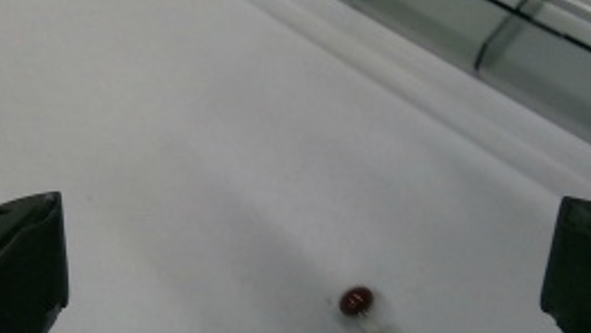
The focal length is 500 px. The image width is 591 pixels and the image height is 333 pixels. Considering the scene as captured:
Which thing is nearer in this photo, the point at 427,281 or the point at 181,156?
the point at 427,281

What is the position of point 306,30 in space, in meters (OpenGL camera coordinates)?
(0.004, 0.057, -0.211)

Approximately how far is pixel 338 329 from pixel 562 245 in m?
0.091

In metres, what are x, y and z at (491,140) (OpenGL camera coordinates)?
(0.069, 0.009, -0.183)

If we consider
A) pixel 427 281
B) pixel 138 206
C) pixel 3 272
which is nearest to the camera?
pixel 3 272

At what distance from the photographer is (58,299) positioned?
7.9cm

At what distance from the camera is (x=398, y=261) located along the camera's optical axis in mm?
169

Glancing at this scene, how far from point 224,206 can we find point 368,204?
5.2 centimetres

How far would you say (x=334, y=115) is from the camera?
0.635 feet

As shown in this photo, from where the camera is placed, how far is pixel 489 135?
0.184m

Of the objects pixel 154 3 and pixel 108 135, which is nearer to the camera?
pixel 108 135

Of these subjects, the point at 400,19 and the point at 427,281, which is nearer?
the point at 427,281

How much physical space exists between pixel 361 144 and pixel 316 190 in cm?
2.4

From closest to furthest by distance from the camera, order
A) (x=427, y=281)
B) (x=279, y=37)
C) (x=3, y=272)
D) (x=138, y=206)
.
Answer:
(x=3, y=272) < (x=427, y=281) < (x=138, y=206) < (x=279, y=37)

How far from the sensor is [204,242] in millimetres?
178

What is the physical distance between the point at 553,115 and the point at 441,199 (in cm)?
4.9

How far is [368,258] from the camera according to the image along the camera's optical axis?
170mm

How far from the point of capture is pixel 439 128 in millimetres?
187

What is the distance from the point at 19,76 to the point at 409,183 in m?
0.179

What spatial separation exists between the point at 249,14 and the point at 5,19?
12.5cm

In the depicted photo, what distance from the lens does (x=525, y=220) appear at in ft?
0.559

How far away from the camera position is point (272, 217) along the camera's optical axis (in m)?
0.179

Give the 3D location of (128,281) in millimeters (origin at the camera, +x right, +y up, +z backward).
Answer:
(-61, -42, -175)
